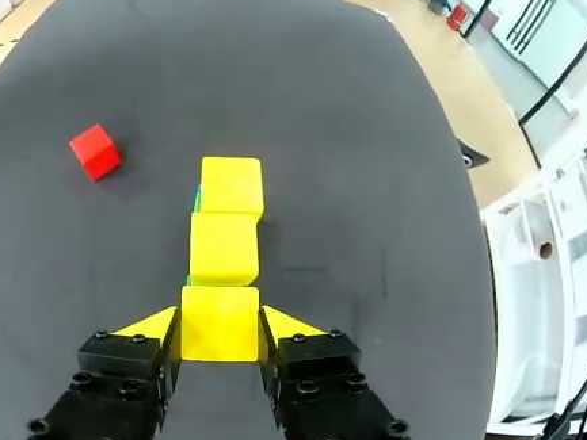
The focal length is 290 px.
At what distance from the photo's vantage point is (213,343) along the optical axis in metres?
0.11

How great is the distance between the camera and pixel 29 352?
5.10 inches

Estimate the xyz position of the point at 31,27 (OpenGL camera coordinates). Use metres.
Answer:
(-0.402, 0.321, -0.233)

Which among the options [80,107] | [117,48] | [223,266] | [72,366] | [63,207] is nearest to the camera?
[223,266]

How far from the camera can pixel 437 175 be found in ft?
1.00

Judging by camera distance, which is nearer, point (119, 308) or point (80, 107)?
point (119, 308)

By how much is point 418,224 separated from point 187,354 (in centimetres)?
24.2

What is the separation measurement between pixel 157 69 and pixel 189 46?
56 millimetres

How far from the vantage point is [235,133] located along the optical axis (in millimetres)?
250

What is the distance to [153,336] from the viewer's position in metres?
0.08

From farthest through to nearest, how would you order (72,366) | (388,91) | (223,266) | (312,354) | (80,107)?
1. (388,91)
2. (80,107)
3. (72,366)
4. (223,266)
5. (312,354)

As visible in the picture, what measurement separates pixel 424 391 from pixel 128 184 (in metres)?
0.32

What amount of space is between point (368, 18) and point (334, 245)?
0.47m

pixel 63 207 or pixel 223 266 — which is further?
pixel 63 207

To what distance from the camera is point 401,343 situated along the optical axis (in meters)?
0.22

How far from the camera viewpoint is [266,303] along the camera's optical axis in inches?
7.96

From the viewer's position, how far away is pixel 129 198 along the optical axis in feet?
0.66

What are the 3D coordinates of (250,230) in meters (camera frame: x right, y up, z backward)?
(-0.019, -0.005, -0.128)

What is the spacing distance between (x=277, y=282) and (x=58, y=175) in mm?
210

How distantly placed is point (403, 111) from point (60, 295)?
41.3 centimetres

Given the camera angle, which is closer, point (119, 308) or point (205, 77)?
point (119, 308)

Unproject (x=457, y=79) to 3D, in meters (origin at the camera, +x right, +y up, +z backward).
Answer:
(1.587, 1.226, -2.093)

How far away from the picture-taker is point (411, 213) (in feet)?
0.89
